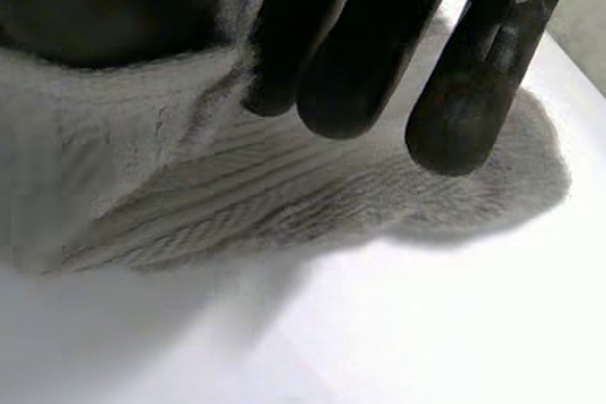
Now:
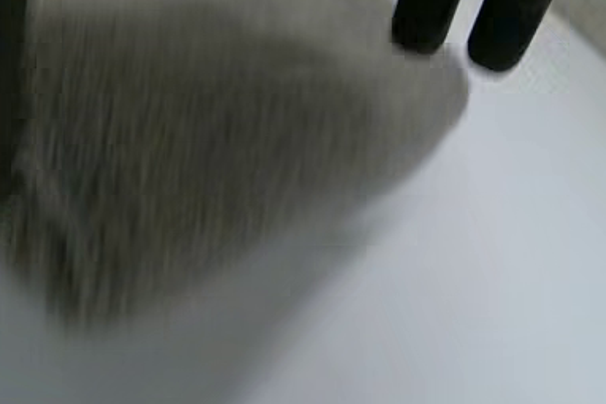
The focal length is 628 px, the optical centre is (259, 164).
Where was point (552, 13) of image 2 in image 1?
out of view
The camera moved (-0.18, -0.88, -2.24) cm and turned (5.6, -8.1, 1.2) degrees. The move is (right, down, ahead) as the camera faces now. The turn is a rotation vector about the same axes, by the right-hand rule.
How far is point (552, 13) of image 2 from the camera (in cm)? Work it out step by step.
Same point in image 1: out of view, so can't triangulate
Depth ≈ 60.5 cm
